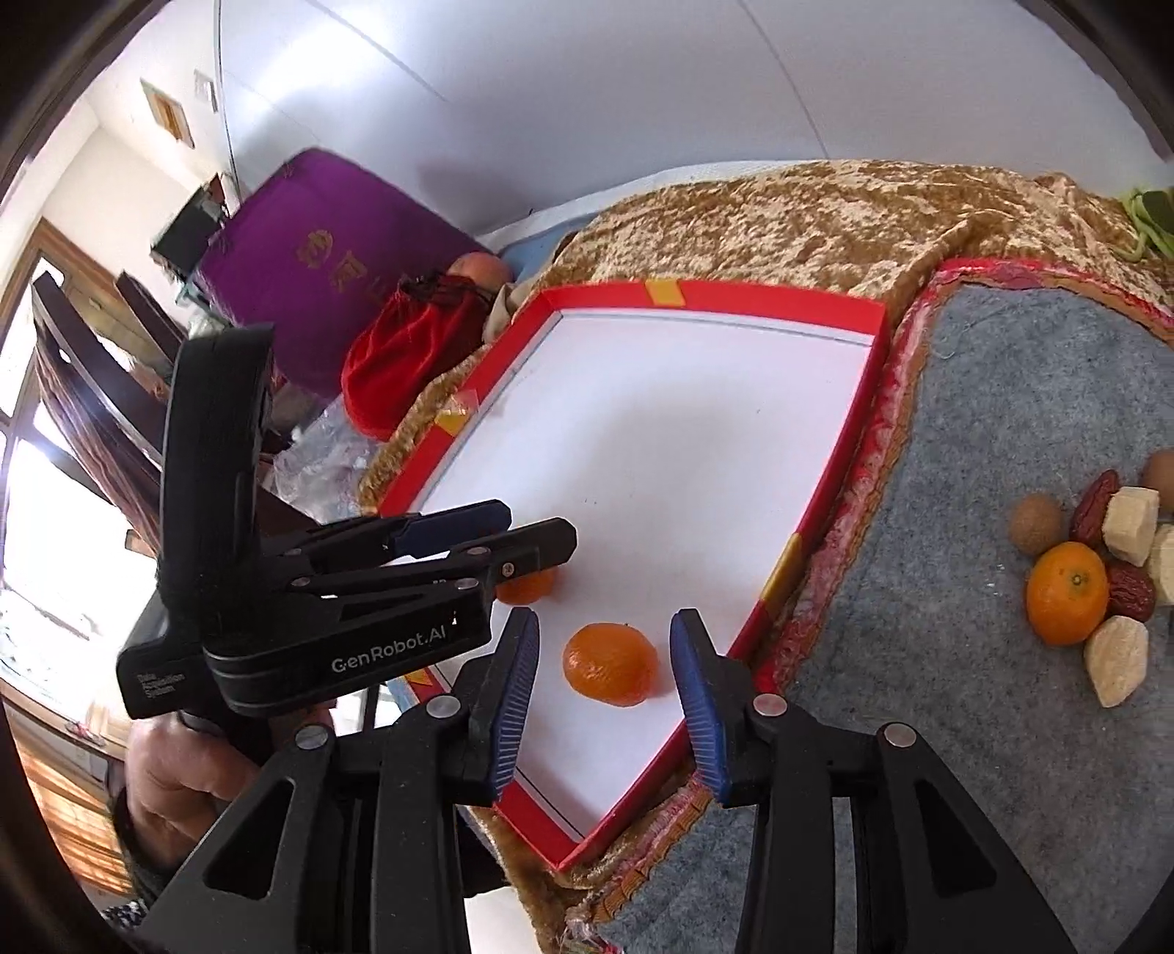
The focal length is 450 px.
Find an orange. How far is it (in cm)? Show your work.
Pixel: (609, 660)
Edges: (563, 651), (655, 674)
Size in pixels = √((655 - 563)² + (674 - 651)²) = 95 px
Physical size ≈ 3.2 cm
Depth = focal length · physical size / size in pixels = 450 · 3.2 / 95 = 15.2 cm
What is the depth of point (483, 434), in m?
0.32
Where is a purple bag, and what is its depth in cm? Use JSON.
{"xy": [312, 256], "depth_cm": 35.4}
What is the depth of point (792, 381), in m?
0.19
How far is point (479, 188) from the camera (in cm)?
53.3
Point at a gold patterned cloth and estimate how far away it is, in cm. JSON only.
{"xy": [853, 227], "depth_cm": 20.2}
